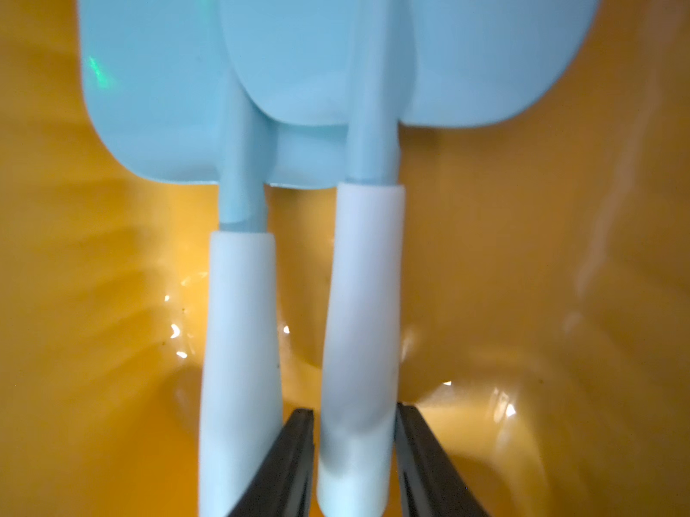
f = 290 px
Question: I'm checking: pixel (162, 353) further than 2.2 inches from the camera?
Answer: Yes

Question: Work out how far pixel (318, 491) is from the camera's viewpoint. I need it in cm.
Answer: Depth: 8.7 centimeters.

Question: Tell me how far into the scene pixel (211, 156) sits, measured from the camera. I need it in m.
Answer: Approximately 0.075 meters.

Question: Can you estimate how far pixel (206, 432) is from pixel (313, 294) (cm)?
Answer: Looks like 4.8 centimeters.

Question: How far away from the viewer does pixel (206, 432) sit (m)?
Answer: 0.075 meters.

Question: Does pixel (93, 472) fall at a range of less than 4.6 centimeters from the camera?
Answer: No

